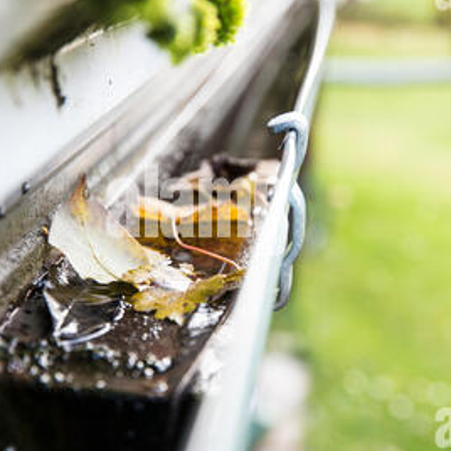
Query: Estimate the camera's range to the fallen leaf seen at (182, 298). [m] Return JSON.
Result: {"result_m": 0.529}
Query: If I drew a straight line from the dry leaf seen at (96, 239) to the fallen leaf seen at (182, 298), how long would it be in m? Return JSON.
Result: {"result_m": 0.049}
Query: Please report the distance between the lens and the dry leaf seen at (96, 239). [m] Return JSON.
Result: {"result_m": 0.542}
